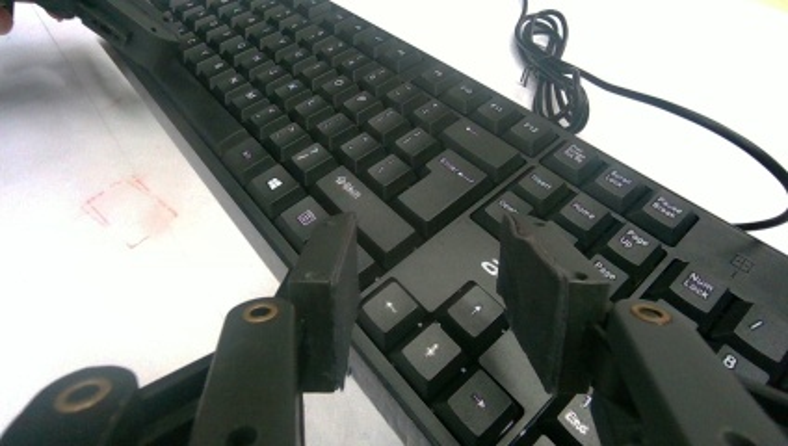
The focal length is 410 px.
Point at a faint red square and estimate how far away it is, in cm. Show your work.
Position in the image: (129, 210)
Edge pixels: (109, 232), (149, 192)
Size in the image = √((149 - 109)² + (232 - 192)²) = 57 px
Actual size ≈ 2.5 cm
Distance = focal length × actual size / size in the image = 410 × 2.5 / 57 = 18.0 cm
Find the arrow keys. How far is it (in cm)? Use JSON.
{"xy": [437, 335], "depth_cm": 12.2}
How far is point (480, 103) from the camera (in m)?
0.188
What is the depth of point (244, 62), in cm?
21.9
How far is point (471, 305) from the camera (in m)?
0.127
